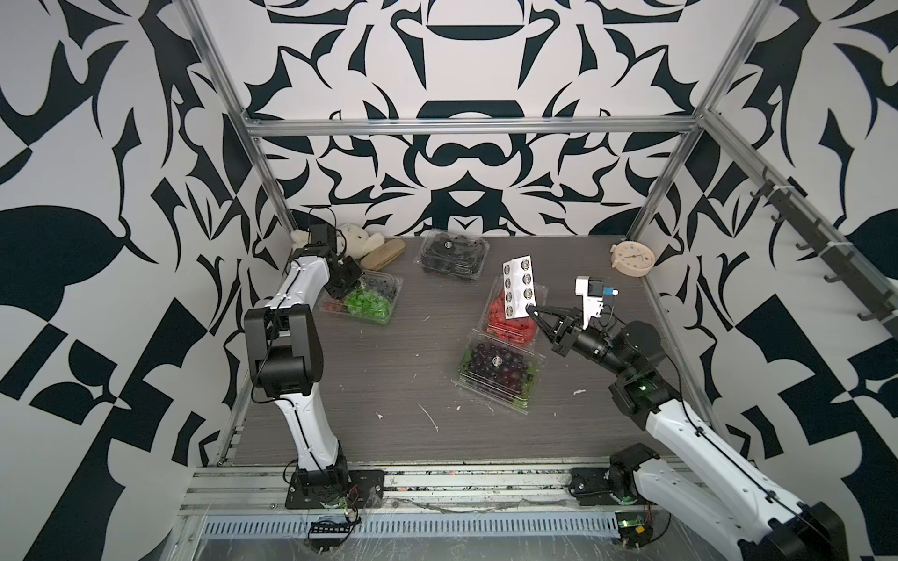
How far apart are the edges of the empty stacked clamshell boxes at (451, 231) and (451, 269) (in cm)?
14.1
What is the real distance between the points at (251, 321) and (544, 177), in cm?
90.0
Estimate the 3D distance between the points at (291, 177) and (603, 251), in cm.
103.1
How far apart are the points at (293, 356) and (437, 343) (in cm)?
49.6
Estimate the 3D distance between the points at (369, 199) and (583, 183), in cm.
68.6
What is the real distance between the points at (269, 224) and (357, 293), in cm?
39.2
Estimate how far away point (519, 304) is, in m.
0.70
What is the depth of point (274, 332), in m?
0.56
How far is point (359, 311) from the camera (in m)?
0.96
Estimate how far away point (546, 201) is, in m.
1.17
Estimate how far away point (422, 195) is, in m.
1.14
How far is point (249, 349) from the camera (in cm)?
52.1
